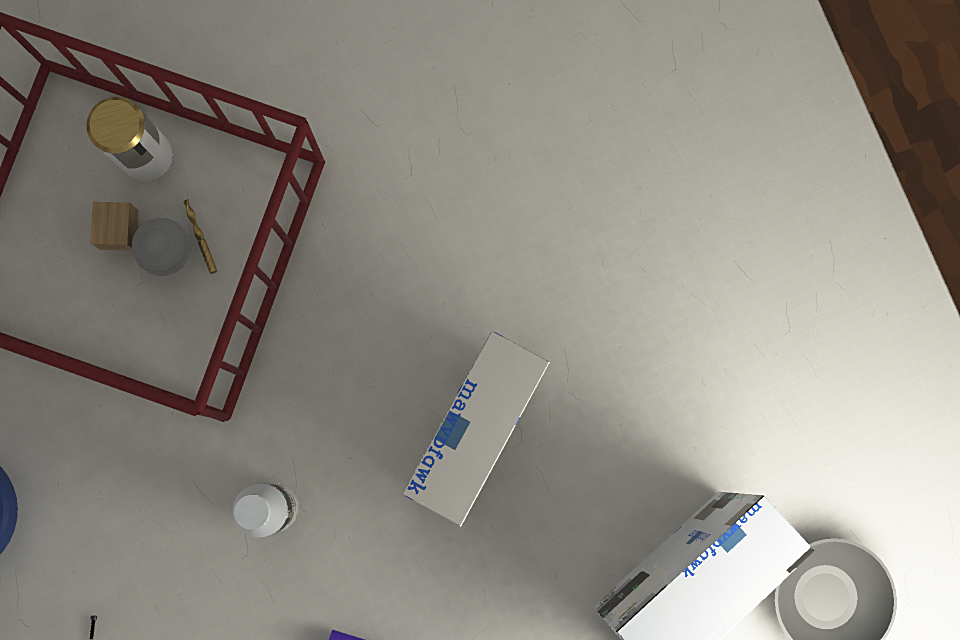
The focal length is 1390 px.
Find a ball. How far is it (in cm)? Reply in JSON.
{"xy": [161, 246], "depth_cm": 133.3}
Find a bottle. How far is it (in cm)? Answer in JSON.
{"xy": [265, 509], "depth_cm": 121.3}
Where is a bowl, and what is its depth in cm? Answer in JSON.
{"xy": [837, 595], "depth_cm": 135.8}
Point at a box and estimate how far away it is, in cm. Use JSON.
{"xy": [706, 572], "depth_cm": 115.5}
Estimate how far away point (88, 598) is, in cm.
135.2
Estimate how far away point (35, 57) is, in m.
1.365
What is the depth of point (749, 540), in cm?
115.9
